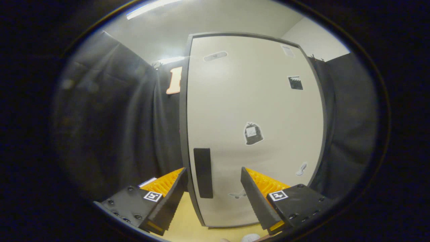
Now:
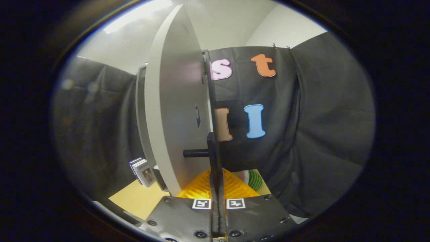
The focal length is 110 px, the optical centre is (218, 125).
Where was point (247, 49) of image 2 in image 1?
hidden
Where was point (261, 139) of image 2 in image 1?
hidden
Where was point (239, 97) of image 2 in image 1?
hidden
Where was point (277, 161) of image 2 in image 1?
hidden
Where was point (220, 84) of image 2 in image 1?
hidden
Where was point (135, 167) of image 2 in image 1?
hidden
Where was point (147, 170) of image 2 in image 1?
hidden
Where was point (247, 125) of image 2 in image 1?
hidden
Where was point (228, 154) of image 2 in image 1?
hidden
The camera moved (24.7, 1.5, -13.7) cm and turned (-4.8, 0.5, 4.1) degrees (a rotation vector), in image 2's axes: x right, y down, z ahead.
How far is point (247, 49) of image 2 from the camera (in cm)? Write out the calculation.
Match in image 1: hidden, so can't triangulate
Depth: about 75.5 cm
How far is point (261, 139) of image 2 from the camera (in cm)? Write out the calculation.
Match in image 1: hidden, so can't triangulate
Depth: about 89.3 cm
